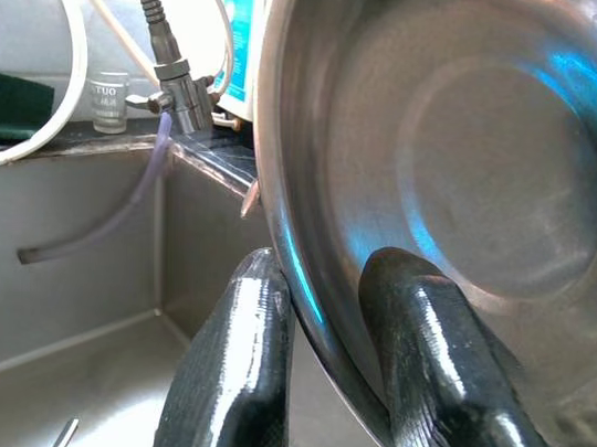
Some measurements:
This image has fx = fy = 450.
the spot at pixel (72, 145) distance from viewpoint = 41.2 centimetres
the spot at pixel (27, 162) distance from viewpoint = 39.0 centimetres
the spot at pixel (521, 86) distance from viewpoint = 14.6 centimetres
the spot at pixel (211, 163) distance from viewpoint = 42.5 centimetres
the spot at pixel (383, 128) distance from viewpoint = 12.7 centimetres
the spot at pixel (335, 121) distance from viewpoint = 11.8 centimetres
